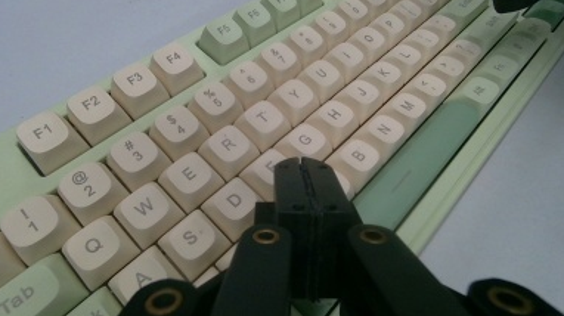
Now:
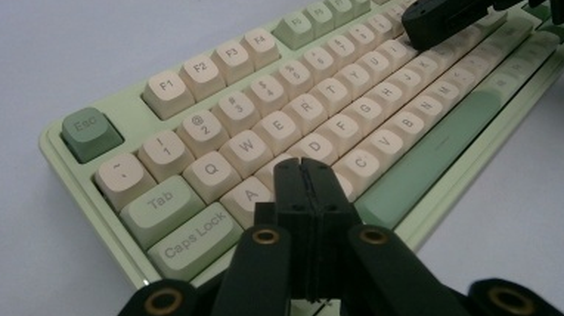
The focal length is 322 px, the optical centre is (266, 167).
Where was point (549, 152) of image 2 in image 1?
[540, 168]
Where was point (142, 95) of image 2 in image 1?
[18, 143]
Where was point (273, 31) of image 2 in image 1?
[198, 42]
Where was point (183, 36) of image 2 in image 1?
[107, 48]
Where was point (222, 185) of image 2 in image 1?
[107, 266]
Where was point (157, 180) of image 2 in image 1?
[25, 264]
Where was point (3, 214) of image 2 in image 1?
out of view
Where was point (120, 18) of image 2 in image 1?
[33, 30]
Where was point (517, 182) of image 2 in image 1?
[500, 211]
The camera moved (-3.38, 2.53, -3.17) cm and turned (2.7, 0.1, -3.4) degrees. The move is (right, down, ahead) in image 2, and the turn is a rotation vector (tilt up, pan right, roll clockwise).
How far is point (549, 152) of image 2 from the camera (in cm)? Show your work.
Match in image 1: (540, 168)
Lens distortion: small
With the camera's turn undone = (540, 168) rotated by (-2.7, -0.1, 3.4) degrees = (539, 199)
Parallax in y = 199 - 152 = 47 px
Pixels from centre = 199 - 167 = 32 px
Depth = (focal length * move down - pixels from centre * move ahead) / parallax = (322 * 2.53 - 32 * (-3.17)) / 47 = (814.66 - (-101.44)) / 47 = 916.1 / 47 = 19.5 cm
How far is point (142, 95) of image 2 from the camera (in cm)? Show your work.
Match in image 1: (18, 143)
Lens distortion: small
With the camera's turn undone = (18, 143) rotated by (-2.7, -0.1, 3.4) degrees = (19, 144)
Parallax in x = 19 - 142 = -123 px
Pixels from centre = 19 - 266 = -247 px
Depth = (focal length * move right - pixels from centre * move ahead) / parallax = (322 * (-3.38) - (-247) * (-3.17)) / (-123) = (-1088.36 - 782.99) / (-123) = -1871.35 / (-123) = 15.2 cm
